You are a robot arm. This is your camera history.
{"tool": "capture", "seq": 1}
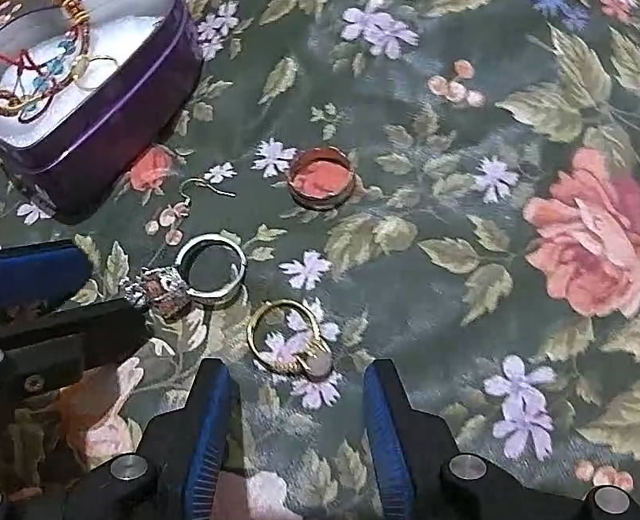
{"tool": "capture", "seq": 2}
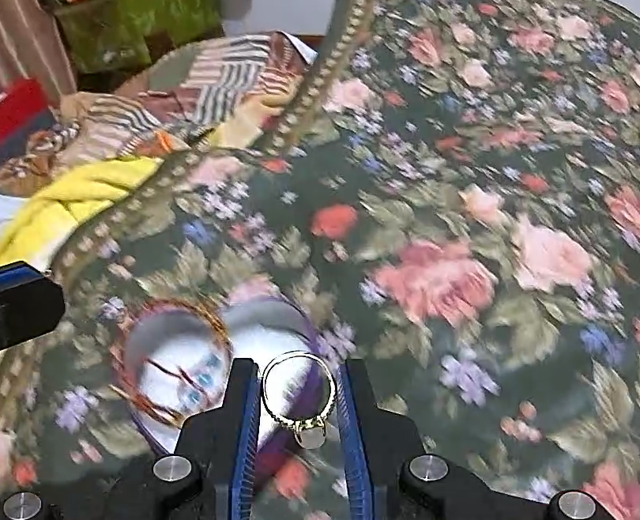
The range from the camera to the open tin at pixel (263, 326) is 24.7 cm.
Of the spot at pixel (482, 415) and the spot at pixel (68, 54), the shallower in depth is the spot at pixel (482, 415).
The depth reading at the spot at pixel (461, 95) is 55.8 cm.
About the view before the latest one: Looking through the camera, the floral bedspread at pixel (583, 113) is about 14.6 cm away.
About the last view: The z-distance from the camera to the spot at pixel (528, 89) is 52.7 cm.
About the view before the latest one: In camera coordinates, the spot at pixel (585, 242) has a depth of 13.6 cm.
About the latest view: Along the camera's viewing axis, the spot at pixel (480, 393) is 21.6 cm out.
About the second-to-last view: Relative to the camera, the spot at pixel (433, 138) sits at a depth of 15.5 cm.
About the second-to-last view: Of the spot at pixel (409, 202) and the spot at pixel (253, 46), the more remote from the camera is the spot at pixel (253, 46).
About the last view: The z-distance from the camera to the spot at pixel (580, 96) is 50.8 cm.
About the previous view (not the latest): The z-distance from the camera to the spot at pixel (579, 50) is 14.9 cm.
